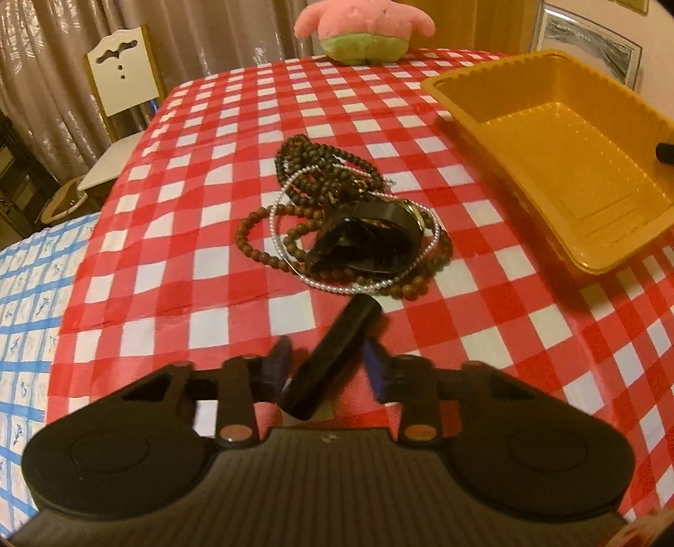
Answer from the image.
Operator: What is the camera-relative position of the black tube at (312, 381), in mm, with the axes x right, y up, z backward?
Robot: (-8, -55, -145)
